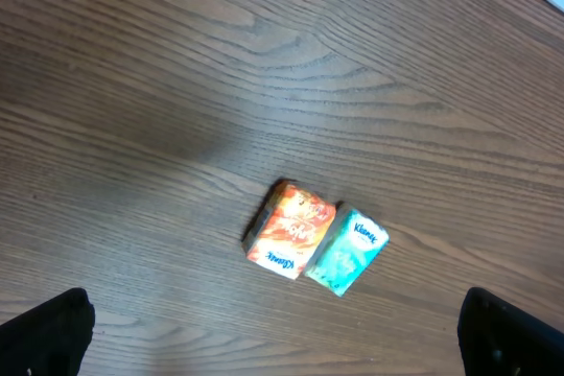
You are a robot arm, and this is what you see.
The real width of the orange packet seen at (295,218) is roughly 6 cm.
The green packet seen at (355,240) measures 5 cm across.
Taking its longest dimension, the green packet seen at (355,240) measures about 7 cm.
